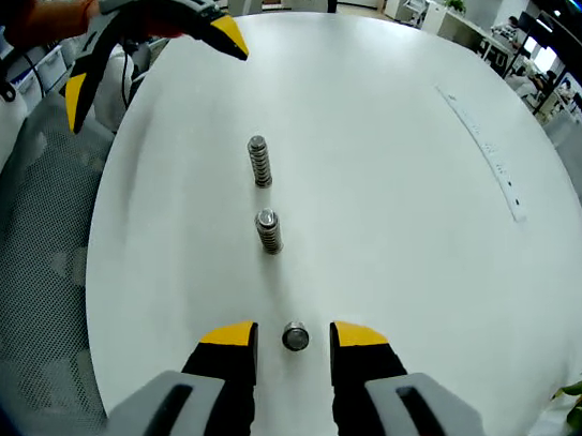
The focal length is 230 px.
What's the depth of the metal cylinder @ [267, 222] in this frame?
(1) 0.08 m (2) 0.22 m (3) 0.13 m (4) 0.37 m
(3)
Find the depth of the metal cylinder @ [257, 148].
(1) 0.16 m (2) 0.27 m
(1)
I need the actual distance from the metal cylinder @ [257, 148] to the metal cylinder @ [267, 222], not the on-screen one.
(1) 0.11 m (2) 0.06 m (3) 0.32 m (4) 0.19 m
(2)
